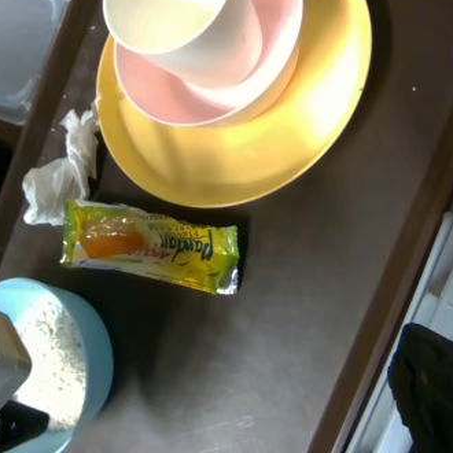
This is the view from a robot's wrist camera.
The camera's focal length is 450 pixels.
Someone told to hand over the right one of the green-and-yellow wrapper located at (148, 245) and the crumpled tissue located at (61, 165), as seen in this photo, gives the green-and-yellow wrapper located at (148, 245). Was that wrong?
=> no
Counting pixel columns from the left edge, does the green-and-yellow wrapper located at (148, 245) sit in a higher-numbered column than the crumpled tissue located at (61, 165)?
=> yes
Measuring distance in pixels from the image's bottom edge, which of the green-and-yellow wrapper located at (148, 245) or the crumpled tissue located at (61, 165) is closer?
=> the green-and-yellow wrapper
